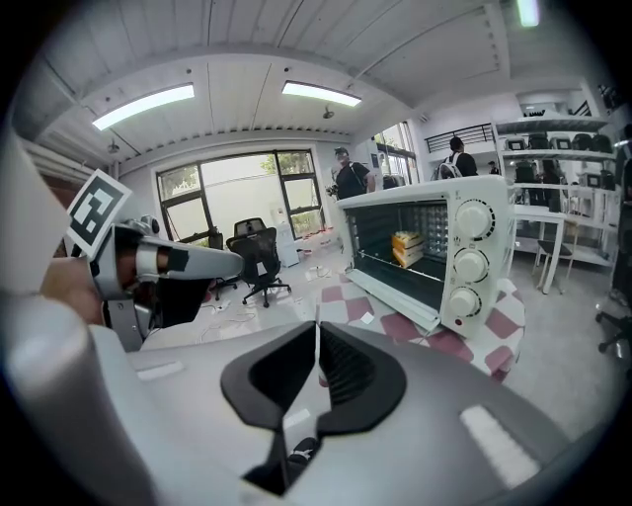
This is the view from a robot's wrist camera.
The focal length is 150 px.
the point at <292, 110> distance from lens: 2.10 m
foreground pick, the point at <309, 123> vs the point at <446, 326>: The point at <446, 326>
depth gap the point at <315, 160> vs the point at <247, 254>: 1.85 m
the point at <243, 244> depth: 1.41 m
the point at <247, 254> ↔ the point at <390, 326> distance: 1.53 m
